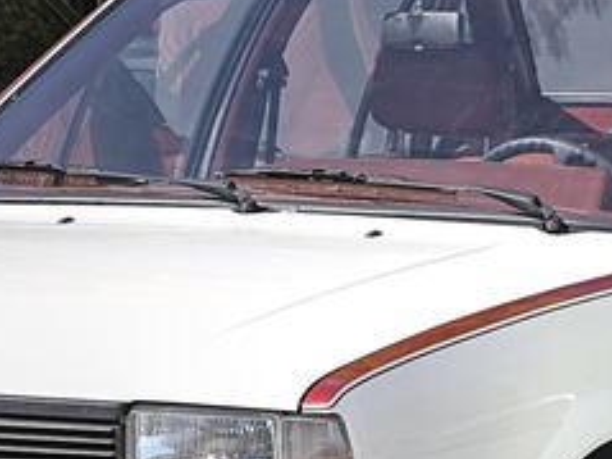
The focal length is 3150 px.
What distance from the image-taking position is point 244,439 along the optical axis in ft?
16.9

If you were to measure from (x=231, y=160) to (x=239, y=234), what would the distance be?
0.45m

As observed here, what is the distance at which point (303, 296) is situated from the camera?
216 inches

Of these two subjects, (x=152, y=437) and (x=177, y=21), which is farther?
(x=177, y=21)

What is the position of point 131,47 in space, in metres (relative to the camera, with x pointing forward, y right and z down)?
(6.85, -0.38, -0.39)

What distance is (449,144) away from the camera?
636 centimetres

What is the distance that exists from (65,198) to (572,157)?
105cm

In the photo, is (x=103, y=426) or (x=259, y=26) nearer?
(x=103, y=426)

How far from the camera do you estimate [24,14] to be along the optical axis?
32.1 ft

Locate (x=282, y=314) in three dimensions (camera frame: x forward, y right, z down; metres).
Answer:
(5.38, -0.04, 0.14)

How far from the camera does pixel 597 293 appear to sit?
5.76 m

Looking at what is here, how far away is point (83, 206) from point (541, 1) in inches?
40.9

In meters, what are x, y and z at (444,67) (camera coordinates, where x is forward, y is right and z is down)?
(6.45, 0.28, -0.33)

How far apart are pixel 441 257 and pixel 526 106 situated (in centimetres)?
60

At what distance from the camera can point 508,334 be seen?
549 cm

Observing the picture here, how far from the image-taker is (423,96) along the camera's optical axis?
6.41 meters

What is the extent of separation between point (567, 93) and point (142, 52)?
1003 mm

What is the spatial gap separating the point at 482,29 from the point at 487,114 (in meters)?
0.22

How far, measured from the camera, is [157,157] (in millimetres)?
6575

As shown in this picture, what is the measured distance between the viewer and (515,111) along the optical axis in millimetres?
6340
